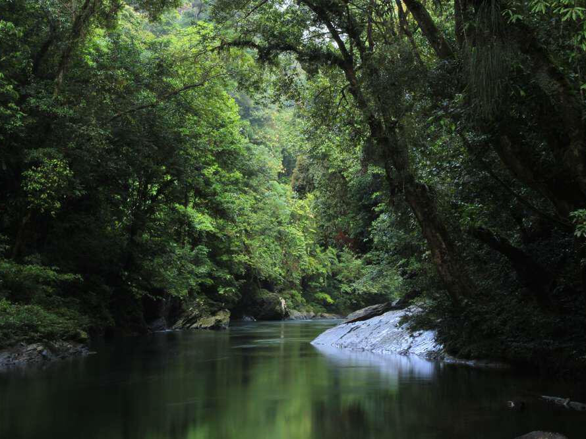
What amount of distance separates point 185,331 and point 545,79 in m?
22.5

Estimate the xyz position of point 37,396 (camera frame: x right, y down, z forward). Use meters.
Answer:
(-3.95, 2.75, 8.67)

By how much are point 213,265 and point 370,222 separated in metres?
10.8

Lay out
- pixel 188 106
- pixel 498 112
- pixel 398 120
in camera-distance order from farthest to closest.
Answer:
1. pixel 188 106
2. pixel 398 120
3. pixel 498 112

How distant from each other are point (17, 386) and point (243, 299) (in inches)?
1156

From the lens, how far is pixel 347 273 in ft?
156

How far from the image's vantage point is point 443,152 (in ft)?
35.7

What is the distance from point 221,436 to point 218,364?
690 centimetres

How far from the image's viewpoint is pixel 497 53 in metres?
6.26

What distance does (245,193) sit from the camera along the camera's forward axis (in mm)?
32794

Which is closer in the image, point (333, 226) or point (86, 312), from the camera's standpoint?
point (86, 312)

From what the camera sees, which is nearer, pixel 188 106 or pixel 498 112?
pixel 498 112

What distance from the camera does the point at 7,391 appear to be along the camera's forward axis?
9.05 meters

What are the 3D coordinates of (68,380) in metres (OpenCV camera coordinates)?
(-4.17, 2.99, 10.41)

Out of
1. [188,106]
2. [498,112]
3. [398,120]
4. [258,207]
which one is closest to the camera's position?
[498,112]

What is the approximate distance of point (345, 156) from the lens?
21.3 metres

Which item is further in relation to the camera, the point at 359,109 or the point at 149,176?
the point at 149,176

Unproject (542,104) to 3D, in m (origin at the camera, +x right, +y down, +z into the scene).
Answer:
(2.96, -1.36, 6.75)

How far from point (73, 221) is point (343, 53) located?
10.7 meters

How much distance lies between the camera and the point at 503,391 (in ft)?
30.5

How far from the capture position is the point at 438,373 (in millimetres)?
11603

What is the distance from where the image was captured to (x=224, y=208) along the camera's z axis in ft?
76.5

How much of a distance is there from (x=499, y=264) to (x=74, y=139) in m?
12.0
